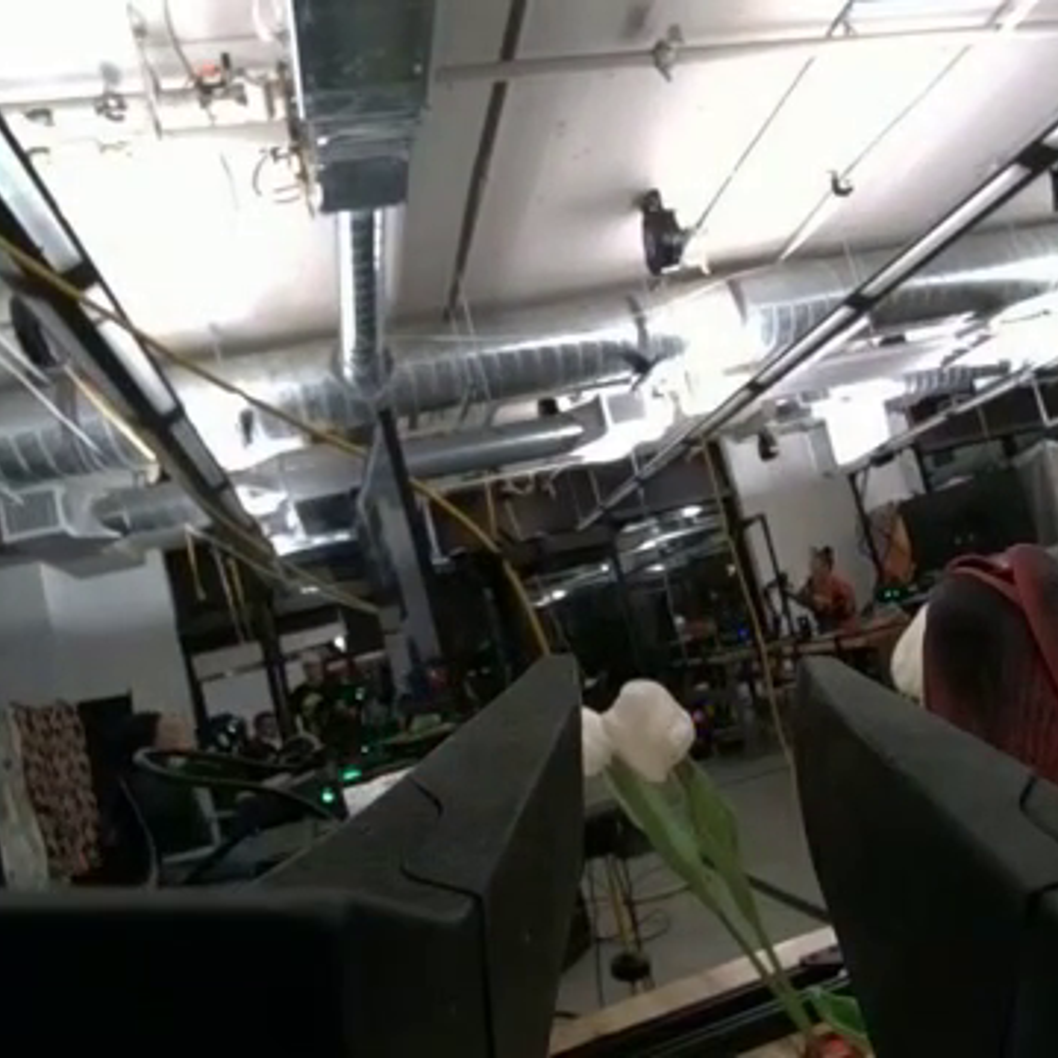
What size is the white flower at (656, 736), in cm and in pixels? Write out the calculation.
Physical size ≈ 3.6 cm
Edges: (617, 703), (680, 756)
Apparent size = √((680 - 617)² + (756 - 703)²) = 82 px
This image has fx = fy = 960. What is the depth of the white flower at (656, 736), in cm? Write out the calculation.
Distance = focal length × physical size / apparent size = 960 × 3.6 / 82 = 42.1 cm
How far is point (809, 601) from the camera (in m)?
5.48
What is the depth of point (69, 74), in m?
2.75
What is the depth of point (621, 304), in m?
4.82
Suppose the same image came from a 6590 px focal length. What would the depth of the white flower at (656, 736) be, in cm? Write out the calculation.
Distance = focal length × physical size / apparent size = 6590 × 3.6 / 82 = 289.3 cm
